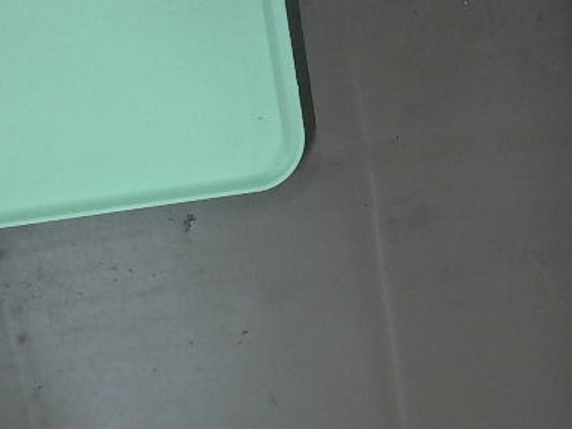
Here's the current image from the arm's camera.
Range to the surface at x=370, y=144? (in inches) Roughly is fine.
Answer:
18 inches
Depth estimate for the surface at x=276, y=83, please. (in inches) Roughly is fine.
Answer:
18 inches
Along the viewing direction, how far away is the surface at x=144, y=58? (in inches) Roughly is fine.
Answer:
18 inches
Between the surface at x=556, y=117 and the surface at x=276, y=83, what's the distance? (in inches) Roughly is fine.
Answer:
7 inches
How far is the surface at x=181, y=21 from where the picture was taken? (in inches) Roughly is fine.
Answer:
17 inches
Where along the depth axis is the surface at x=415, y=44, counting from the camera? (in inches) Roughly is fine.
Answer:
17 inches
